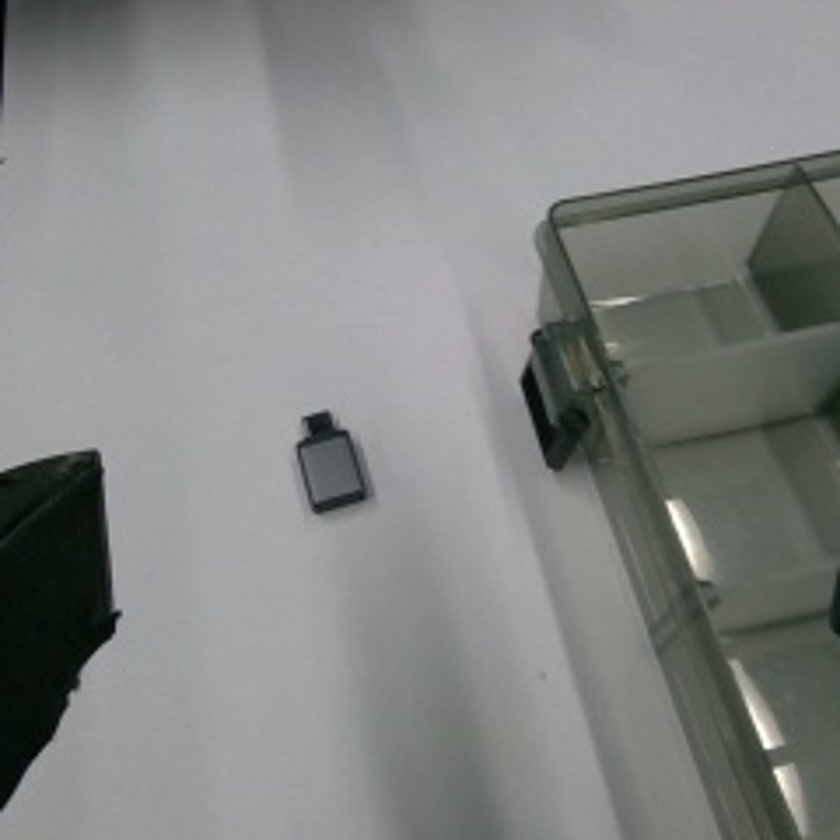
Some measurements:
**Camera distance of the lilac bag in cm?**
Can't see any lilac bag

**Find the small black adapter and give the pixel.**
(x=330, y=474)

